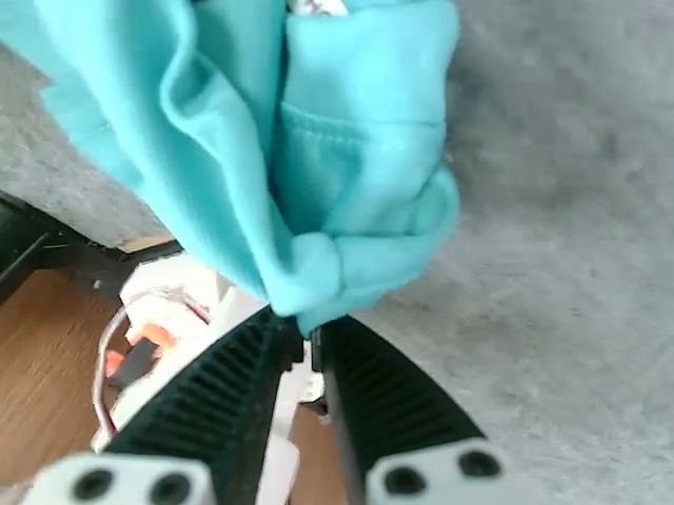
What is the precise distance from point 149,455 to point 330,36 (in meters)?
0.090

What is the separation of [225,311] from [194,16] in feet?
0.413

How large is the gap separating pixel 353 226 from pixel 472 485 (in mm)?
61

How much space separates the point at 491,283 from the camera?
18.1 centimetres

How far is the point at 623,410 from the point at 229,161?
207mm

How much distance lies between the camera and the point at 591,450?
0.775 feet

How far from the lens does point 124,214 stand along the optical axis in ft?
0.667

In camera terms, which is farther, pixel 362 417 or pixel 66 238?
pixel 66 238

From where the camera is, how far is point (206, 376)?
101 millimetres

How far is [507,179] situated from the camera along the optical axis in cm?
15.1

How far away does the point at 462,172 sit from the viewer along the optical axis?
152 millimetres

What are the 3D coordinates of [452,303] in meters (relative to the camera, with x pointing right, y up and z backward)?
(0.049, -0.023, -0.193)

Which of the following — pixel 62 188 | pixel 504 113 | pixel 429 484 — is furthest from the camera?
pixel 62 188

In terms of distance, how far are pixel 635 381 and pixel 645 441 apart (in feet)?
0.153

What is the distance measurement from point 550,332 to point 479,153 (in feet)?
0.288

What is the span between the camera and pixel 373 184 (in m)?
0.111

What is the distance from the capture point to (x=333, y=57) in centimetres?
10.6

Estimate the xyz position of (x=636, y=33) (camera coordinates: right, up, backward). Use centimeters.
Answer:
(7.4, 5.2, -11.6)

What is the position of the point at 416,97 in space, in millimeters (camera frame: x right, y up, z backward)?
(18, 32, -103)

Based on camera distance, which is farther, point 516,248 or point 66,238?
point 66,238

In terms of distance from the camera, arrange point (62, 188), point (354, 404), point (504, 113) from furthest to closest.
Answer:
point (62, 188), point (504, 113), point (354, 404)

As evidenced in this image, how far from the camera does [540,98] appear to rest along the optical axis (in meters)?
0.132

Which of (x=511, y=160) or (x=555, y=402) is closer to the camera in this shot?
(x=511, y=160)
